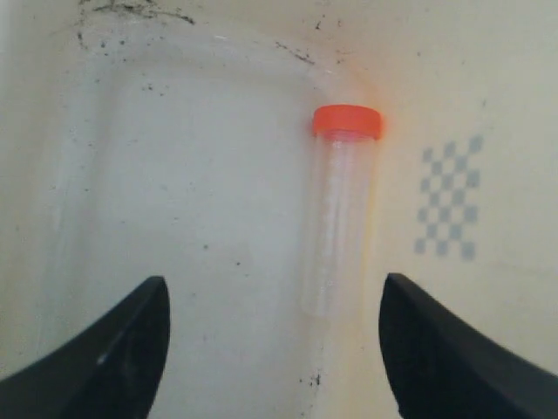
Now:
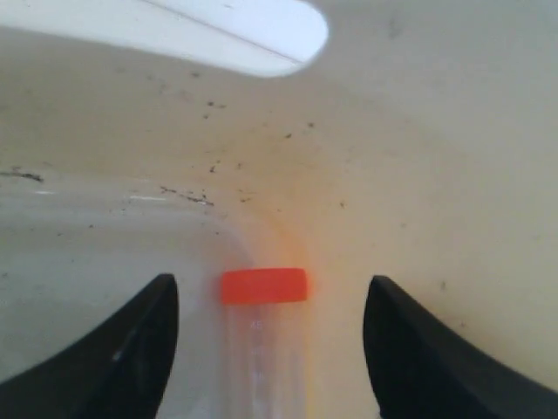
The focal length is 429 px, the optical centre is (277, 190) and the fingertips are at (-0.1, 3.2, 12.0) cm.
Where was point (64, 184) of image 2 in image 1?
[208, 28]
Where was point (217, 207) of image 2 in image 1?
[317, 66]
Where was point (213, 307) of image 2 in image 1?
[305, 139]
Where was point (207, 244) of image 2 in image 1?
[308, 94]
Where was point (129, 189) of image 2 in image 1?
[252, 40]
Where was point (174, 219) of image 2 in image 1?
[284, 72]
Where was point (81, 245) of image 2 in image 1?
[219, 78]
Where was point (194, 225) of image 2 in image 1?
[298, 78]
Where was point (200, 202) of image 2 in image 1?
[304, 61]
